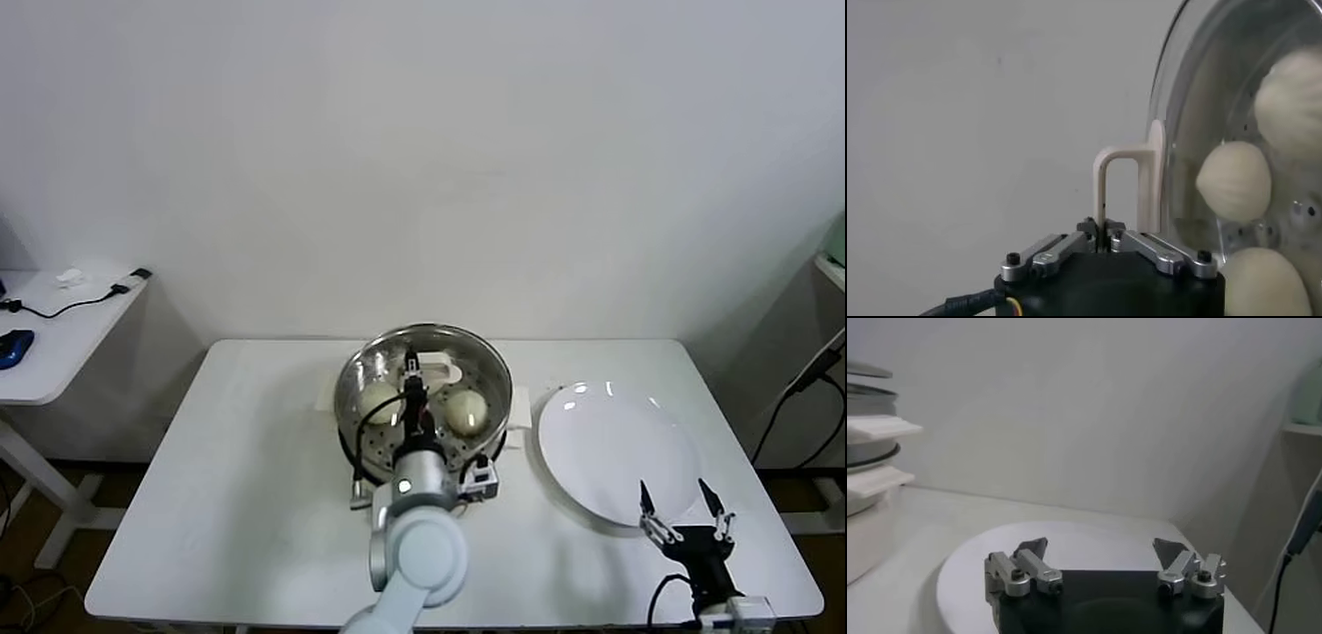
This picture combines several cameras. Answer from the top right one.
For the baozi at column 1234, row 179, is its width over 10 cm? no
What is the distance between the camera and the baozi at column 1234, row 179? around 25.6 cm
